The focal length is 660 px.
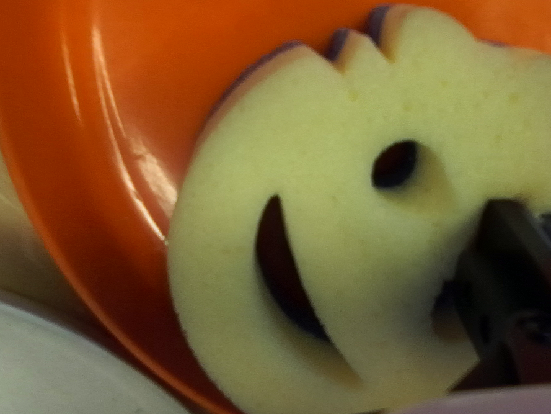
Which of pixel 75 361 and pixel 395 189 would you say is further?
pixel 75 361

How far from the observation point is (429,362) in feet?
0.536

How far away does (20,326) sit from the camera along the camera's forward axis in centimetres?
19.6

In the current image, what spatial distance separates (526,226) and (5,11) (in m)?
0.123

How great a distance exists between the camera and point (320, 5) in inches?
6.71

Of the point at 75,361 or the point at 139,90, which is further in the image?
the point at 75,361

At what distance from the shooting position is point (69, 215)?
170mm

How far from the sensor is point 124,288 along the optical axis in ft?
0.586

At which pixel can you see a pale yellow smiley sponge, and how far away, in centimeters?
(370,115), 14.7 centimeters

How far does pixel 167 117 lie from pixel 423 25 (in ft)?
0.231

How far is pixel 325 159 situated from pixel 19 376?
12.4cm

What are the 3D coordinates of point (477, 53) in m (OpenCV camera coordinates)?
(0.043, -0.033, 0.145)

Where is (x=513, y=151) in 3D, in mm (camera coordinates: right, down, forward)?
(53, -12, 149)

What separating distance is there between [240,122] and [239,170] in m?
0.011

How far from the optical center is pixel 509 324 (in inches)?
4.47

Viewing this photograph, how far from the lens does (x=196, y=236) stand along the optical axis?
154 millimetres

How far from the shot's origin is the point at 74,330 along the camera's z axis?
0.176 metres

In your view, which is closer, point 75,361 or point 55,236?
point 55,236
